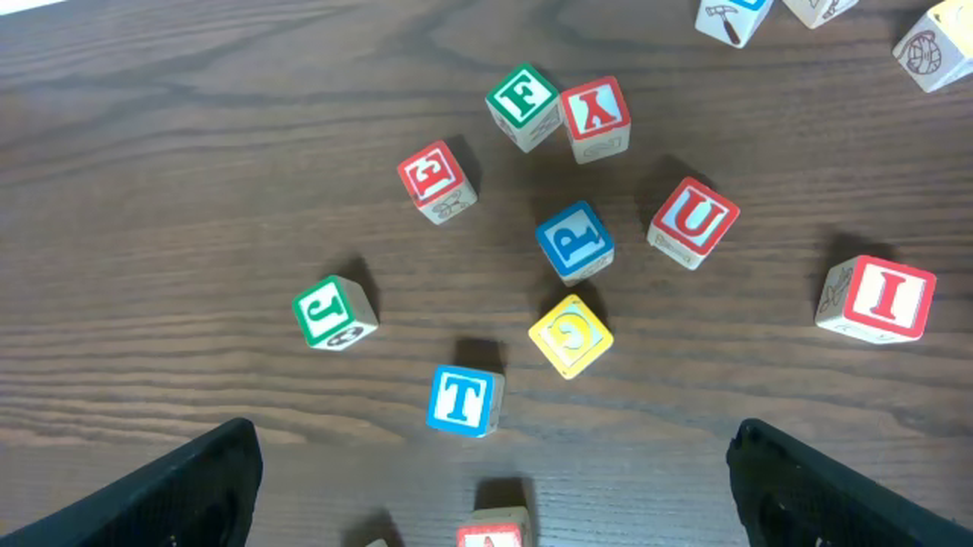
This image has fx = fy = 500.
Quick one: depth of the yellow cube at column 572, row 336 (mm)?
233 mm

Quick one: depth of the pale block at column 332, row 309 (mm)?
263 mm

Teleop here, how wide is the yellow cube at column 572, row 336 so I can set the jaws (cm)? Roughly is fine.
3 cm

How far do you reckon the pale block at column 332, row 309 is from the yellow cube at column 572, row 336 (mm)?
127 mm

